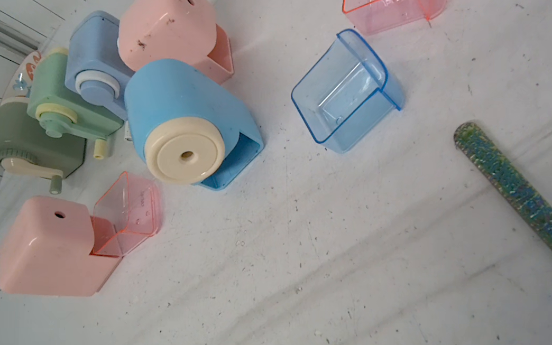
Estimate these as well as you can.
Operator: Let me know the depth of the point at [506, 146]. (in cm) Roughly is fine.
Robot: 17
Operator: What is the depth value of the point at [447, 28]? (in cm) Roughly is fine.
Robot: 21
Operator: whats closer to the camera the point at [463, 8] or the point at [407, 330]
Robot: point at [407, 330]
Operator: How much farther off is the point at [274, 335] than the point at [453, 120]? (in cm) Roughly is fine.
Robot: 3
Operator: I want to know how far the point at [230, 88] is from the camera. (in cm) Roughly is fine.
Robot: 34
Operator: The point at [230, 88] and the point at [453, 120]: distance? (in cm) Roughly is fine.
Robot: 20
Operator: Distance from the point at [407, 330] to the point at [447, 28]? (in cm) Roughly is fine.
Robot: 17
